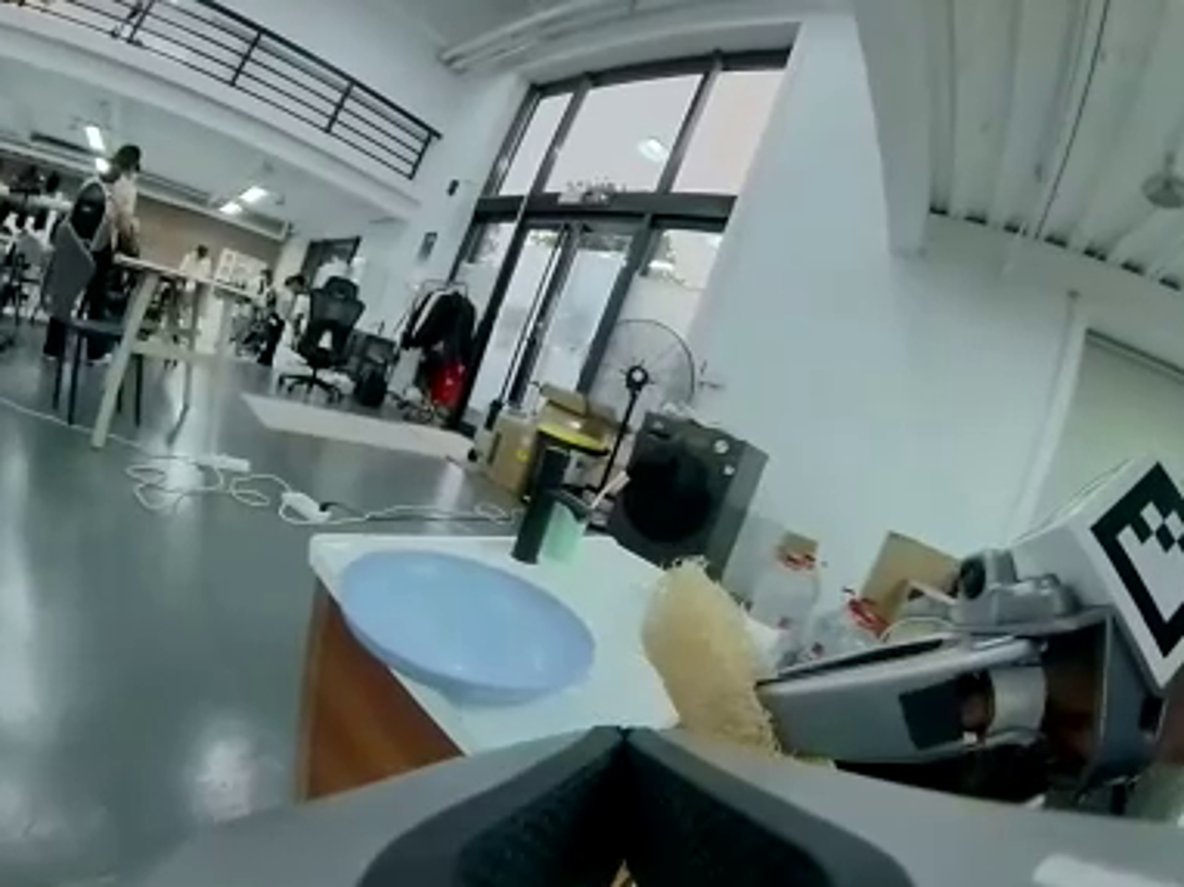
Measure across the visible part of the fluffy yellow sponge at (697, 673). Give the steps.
Physical size ≈ 3.3 cm
Edges: (667, 689), (753, 646)
Size in the image = √((753 − 667)² + (689 − 646)²) = 96 px
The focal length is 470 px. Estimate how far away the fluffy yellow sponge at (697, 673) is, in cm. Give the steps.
Depth = focal length × physical size ÷ size in the image = 470 × 3.3 ÷ 96 = 16.2 cm
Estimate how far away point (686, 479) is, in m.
2.352
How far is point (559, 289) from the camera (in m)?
4.233
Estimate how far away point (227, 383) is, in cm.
290.4
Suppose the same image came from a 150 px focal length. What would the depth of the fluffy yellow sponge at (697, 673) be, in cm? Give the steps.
Depth = focal length × physical size ÷ size in the image = 150 × 3.3 ÷ 96 = 5.2 cm
